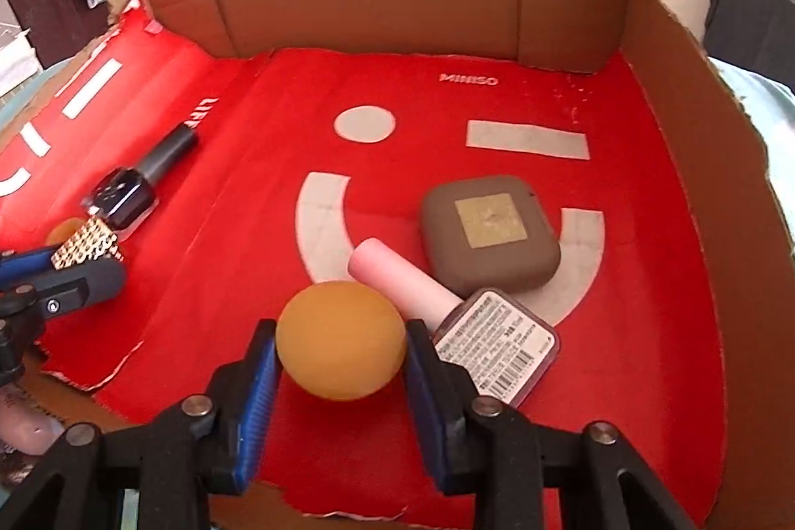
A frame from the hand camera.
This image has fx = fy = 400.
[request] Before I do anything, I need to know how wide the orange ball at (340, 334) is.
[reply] About 0.037 m.
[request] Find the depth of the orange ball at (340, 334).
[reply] About 0.110 m.
